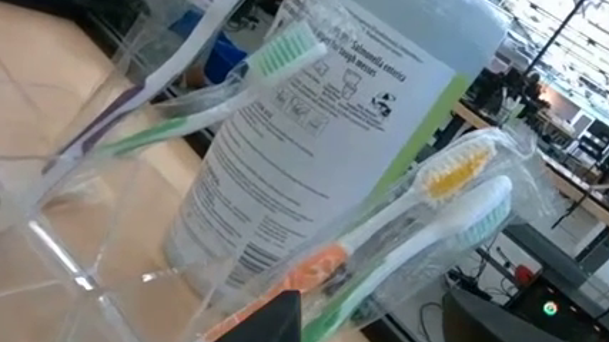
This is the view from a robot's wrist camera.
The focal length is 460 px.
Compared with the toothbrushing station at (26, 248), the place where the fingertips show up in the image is lower.
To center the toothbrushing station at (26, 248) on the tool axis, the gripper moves 168 mm to the left and 37 mm down.
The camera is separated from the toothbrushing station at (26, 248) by 239 mm.
